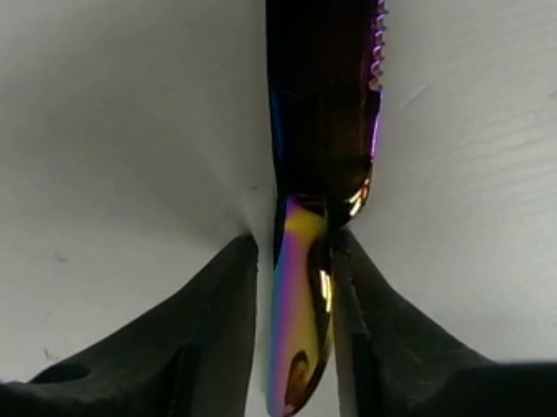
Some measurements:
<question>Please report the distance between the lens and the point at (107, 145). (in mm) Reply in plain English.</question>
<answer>From where the picture was taken, the point at (107, 145) is about 129 mm away.</answer>
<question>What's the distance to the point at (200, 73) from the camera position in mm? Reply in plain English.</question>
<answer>In camera coordinates, the point at (200, 73) has a depth of 115 mm.</answer>
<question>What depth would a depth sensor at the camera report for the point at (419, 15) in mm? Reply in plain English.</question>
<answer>The estimated depth of the point at (419, 15) from the camera is 105 mm.</answer>
